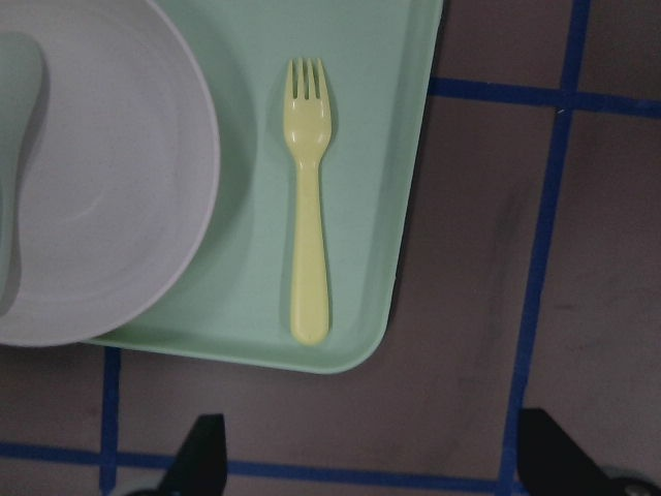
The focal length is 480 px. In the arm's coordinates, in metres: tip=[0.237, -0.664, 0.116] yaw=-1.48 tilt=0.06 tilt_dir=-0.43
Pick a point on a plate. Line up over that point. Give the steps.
Plate: at (120, 167)
Where the gripper would land: (348, 338)
Offset right in the image ≈ -0.125 m
Offset up in the image ≈ 0.102 m
Image right, in the arm's axes = (cos(yaw), sin(yaw)) = (cos(-1.48), sin(-1.48)) = (0.091, -0.996)
Image up, in the arm's axes = (-sin(yaw), cos(yaw)) = (0.996, 0.091)
Move = offset right · image right + offset up · image up = -0.125 · (0.091, -0.996) + 0.102 · (0.996, 0.091) = (0.090, 0.134) m
Goal = tip + move = (0.237, -0.664) + (0.090, 0.134) = (0.327, -0.530) m
Length of the move = √(0.090² + 0.134²) = 0.161 m
Lined up before moving (within 0.02 m)? 0.161 ≥ 0.02, so no
